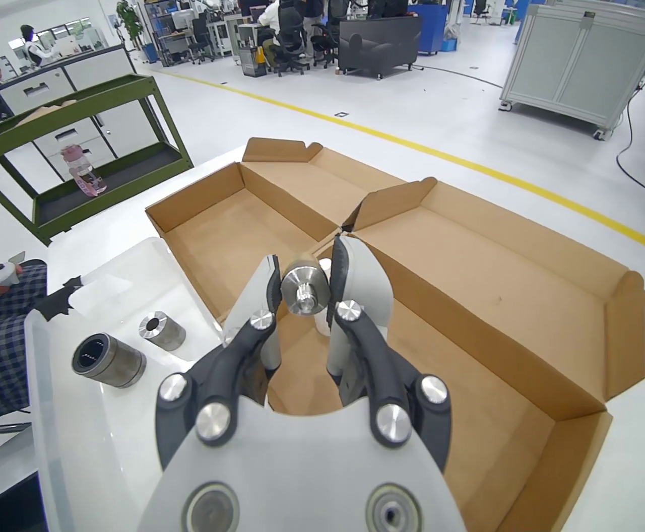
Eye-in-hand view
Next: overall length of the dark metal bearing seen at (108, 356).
8.2 cm.
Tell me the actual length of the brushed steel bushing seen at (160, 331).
5.9 cm.
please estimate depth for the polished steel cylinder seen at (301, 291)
11.0 cm.
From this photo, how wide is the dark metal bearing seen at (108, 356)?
5.5 cm.
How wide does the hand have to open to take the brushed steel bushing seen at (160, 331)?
3.9 cm.
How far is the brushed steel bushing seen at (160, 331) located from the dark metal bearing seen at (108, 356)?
5.9 cm.
